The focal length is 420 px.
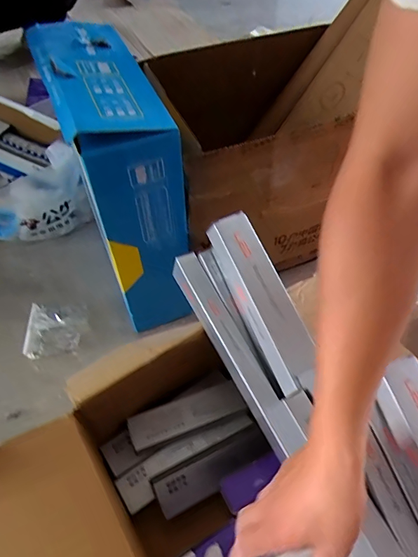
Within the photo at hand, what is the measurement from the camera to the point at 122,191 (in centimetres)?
55.0

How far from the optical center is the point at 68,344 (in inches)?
31.11

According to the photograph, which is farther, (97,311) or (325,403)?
(97,311)

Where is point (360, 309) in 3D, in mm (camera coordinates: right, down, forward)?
(120, 24, 330)

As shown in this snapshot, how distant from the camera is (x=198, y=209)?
67.9cm

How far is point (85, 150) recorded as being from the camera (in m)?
0.482

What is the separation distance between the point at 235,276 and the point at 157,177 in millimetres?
169

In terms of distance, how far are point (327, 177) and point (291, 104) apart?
22.8cm

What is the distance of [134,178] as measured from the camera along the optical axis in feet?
1.781

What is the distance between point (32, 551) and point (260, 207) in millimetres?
574

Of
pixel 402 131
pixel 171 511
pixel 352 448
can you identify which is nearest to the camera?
pixel 402 131

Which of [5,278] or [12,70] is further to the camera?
[12,70]

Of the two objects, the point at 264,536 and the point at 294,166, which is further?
the point at 294,166

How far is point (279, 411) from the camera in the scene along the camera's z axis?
0.510 m

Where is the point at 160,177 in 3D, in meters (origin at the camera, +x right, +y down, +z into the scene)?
(-0.066, -0.136, 0.560)

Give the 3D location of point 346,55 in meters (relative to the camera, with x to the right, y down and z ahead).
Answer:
(0.254, -0.412, 0.769)

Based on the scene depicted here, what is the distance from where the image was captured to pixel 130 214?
589mm

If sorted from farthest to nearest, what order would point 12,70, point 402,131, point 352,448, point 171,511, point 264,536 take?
point 12,70 → point 171,511 → point 264,536 → point 352,448 → point 402,131

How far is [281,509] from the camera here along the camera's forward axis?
0.366 meters

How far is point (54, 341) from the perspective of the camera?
31.02 inches

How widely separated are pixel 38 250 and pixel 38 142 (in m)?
0.240

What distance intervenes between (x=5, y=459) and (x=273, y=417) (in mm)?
312

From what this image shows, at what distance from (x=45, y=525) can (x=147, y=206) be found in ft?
1.326
